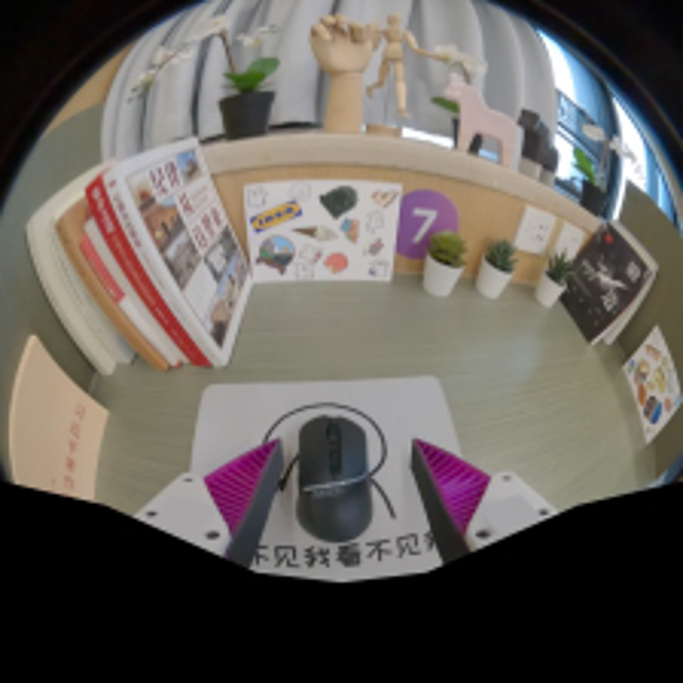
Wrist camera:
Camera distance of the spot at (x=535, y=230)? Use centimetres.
approximately 34.3 cm
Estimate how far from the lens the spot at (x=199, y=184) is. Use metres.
approximately 0.238 m
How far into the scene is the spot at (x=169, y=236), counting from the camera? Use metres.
approximately 0.191 m
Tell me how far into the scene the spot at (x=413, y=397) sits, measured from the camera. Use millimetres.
approximately 267 mm
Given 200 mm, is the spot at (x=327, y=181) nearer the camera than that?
no
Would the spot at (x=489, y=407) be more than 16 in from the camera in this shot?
no
